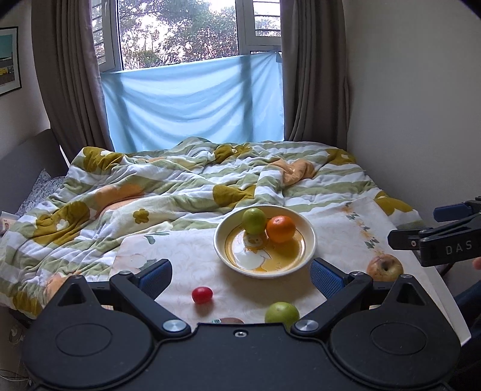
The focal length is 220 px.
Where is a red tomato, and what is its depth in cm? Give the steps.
Pixel: (202, 295)
Opposite edges: (191, 297), (213, 293)
Size in the image = √((213 − 191)² + (297 − 293)²) = 22 px
Actual size ≈ 3.5 cm
Distance from the camera = focal length × actual size / size in the image = 220 × 3.5 / 22 = 35.0 cm
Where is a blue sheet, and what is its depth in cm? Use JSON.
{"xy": [192, 105], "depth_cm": 140.1}
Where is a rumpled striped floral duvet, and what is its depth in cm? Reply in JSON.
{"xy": [180, 186], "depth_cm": 94.7}
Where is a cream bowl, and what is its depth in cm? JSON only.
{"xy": [309, 240], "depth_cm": 41.6}
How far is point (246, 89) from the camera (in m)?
1.38
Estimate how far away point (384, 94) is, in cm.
85.8
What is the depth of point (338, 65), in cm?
110.2
